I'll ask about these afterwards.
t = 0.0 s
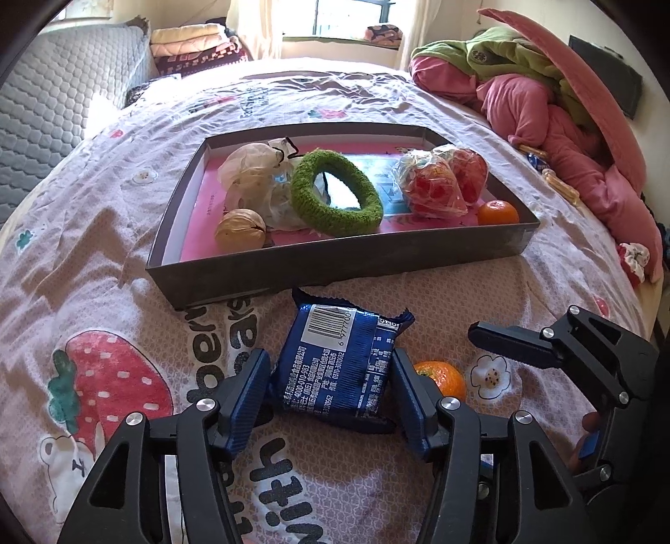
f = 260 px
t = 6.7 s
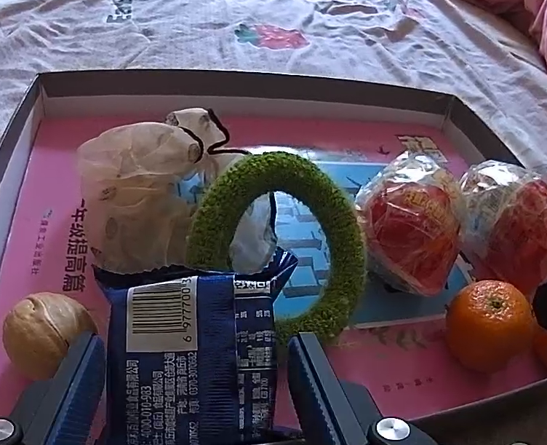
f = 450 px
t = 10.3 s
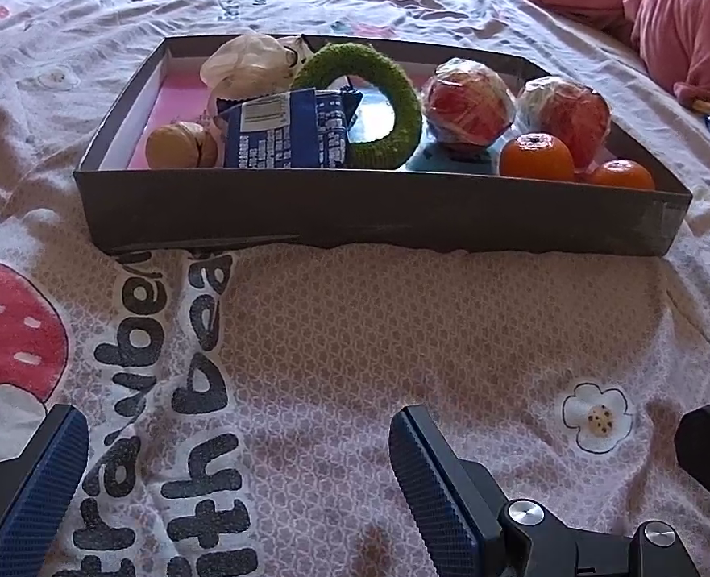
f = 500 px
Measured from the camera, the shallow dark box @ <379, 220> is 7.8 inches away.
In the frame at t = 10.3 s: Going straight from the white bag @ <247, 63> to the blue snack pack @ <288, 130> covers 3.1 inches.
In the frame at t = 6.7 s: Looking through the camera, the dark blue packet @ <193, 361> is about 4.9 inches away.
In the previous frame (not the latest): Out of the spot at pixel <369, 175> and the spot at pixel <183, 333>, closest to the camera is the spot at pixel <183, 333>.
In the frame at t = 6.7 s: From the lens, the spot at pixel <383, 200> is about 7.5 inches away.
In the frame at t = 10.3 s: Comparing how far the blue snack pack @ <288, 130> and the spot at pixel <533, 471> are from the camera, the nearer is the spot at pixel <533, 471>.
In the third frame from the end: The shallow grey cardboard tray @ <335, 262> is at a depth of 5.9 inches.
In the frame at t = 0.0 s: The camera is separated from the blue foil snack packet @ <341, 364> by 4.4 inches.
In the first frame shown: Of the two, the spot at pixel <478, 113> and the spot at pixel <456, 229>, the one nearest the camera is the spot at pixel <456, 229>.
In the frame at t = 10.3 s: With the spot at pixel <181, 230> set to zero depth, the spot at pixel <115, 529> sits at -3.2 inches.
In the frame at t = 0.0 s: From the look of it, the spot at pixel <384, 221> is 7.7 inches from the camera.
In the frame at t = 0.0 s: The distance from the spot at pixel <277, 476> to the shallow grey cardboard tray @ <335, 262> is 4.7 inches.
